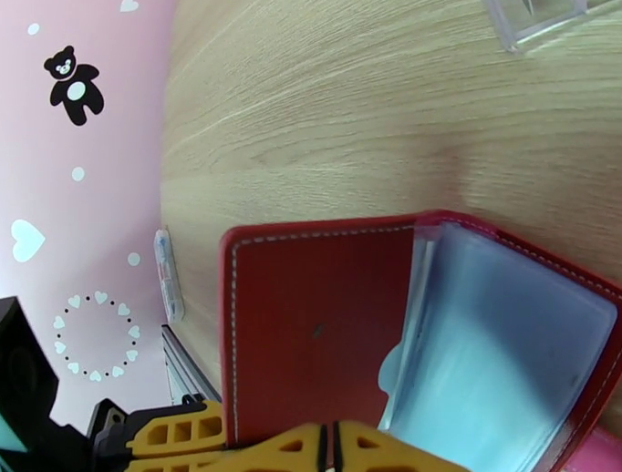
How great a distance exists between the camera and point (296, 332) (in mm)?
105

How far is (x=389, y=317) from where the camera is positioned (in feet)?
0.399

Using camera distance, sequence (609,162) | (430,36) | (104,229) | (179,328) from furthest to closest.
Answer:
(104,229)
(179,328)
(430,36)
(609,162)

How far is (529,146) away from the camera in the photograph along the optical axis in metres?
0.102

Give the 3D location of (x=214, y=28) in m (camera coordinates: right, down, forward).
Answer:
(-0.098, -0.208, 0.333)

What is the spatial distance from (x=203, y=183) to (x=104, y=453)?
0.277m

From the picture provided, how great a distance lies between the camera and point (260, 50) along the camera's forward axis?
248mm

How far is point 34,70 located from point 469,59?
0.646 metres

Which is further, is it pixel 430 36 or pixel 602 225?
pixel 430 36

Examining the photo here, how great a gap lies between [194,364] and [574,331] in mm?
475

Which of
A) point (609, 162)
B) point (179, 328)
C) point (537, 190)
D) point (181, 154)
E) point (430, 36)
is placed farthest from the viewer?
point (179, 328)

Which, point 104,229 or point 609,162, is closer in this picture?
point 609,162

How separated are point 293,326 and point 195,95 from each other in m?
0.351

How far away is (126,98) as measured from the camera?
21.28 inches

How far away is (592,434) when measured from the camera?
0.081m

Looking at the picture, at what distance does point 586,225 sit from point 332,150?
0.415 feet

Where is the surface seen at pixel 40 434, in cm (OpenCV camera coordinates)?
(-10.1, 7.1, 9.6)

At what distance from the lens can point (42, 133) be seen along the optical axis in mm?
478

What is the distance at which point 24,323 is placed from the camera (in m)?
0.108

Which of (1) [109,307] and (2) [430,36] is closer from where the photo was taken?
(2) [430,36]

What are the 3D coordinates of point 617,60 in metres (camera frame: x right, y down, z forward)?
(0.086, -0.051, 0.071)

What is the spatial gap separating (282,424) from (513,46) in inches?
5.83

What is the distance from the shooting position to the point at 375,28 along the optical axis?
0.505ft
